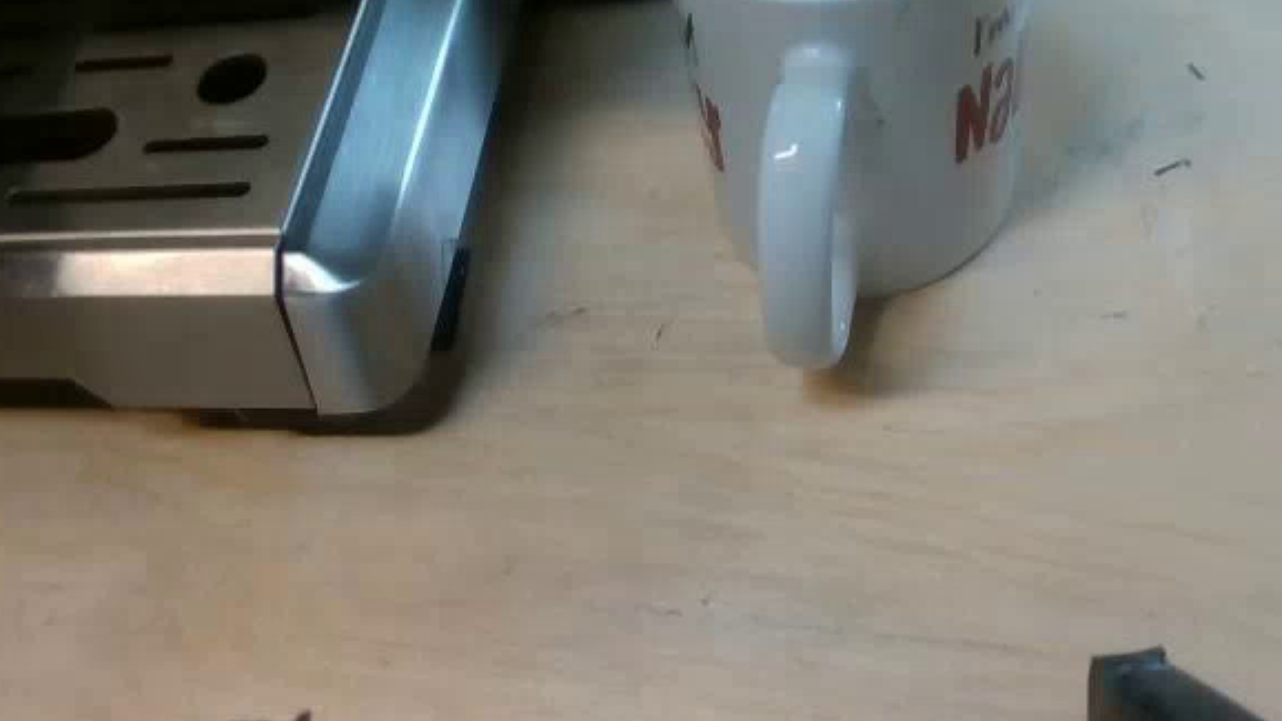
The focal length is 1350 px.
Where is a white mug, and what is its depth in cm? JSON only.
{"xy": [855, 92], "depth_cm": 28.8}
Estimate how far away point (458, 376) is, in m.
0.362
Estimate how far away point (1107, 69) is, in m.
0.382
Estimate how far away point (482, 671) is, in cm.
31.3
